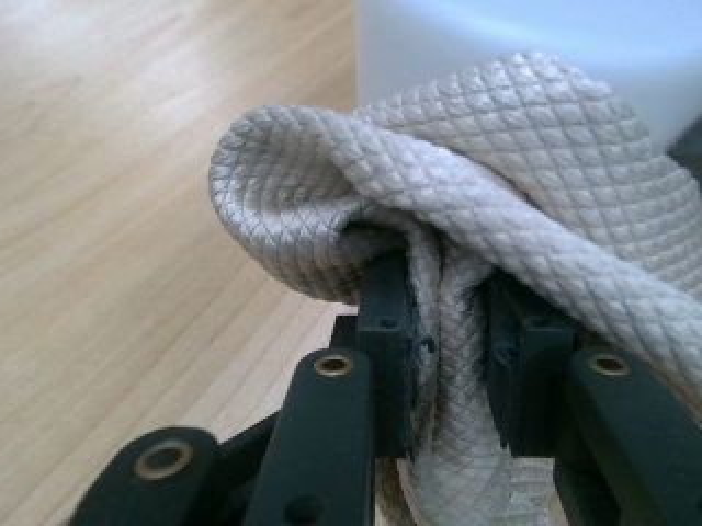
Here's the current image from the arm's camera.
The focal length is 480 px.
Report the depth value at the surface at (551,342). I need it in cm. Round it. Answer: Its depth is about 7 cm.
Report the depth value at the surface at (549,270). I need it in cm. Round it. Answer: Its depth is about 7 cm.
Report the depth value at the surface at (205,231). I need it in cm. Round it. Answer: Its depth is about 20 cm.
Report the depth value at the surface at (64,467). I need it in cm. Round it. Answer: Its depth is about 16 cm.
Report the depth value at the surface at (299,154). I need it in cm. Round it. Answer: Its depth is about 10 cm.
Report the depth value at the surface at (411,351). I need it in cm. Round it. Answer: Its depth is about 8 cm.
